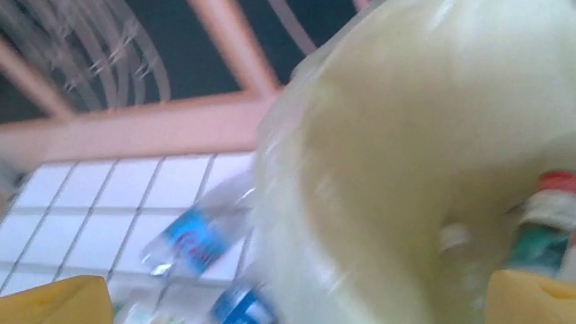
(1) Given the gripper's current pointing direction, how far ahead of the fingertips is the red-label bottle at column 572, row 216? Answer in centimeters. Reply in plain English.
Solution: The remaining forward travel before the fingers are even with the red-label bottle at column 572, row 216 is 19.1 centimeters.
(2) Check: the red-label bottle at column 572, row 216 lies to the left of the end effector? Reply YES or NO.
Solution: NO
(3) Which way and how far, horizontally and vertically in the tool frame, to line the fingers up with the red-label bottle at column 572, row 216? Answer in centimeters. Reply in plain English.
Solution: To line the gripper up with the red-label bottle at column 572, row 216 in its own frame, it should move 20.1 centimeters right and 12.4 centimeters down.
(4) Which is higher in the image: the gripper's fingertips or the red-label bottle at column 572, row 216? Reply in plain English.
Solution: The red-label bottle at column 572, row 216 is higher in the image.
